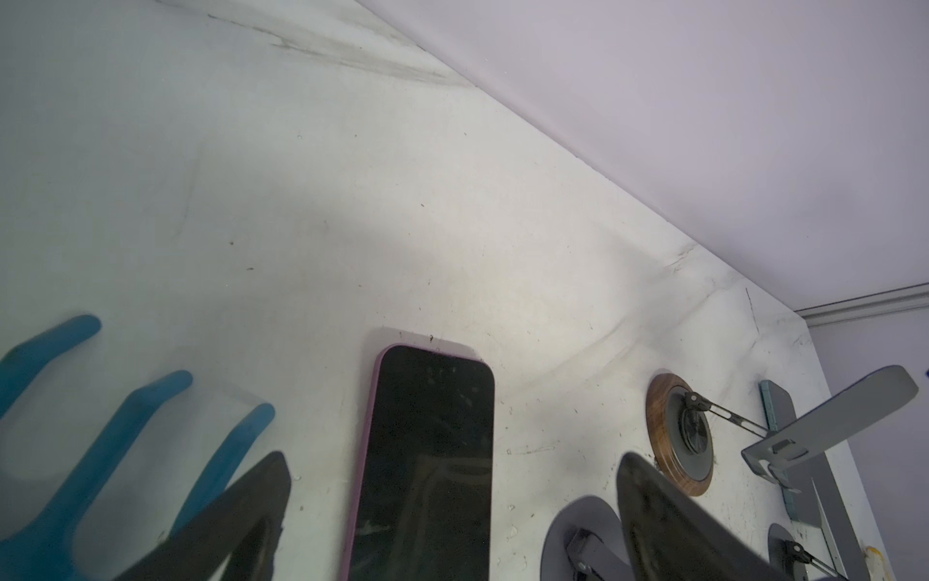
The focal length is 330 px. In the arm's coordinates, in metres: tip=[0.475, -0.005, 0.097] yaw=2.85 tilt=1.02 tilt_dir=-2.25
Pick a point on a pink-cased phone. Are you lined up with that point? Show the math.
Pink-cased phone: at (427, 452)
Spot straight below the gripper: (380, 464)
Offset right in the image ≈ 0.024 m
Offset up in the image ≈ 0.005 m
Image right, in the arm's axes = (cos(yaw), sin(yaw)) = (cos(2.85), sin(2.85)) = (-0.958, 0.287)
Image up, in the arm's axes = (-sin(yaw), cos(yaw)) = (-0.287, -0.958)
Move = offset right × image right + offset up × image up = 0.024 × (-0.958, 0.287) + 0.005 × (-0.287, -0.958) = (-0.024, 0.002) m
Goal = tip + move = (0.475, -0.005) + (-0.024, 0.002) = (0.451, -0.003) m
Length of the move = √((-0.024)² + 0.002²) = 0.024 m
Lined up (within 0.02 m)? 0.024 ≥ 0.02, so no
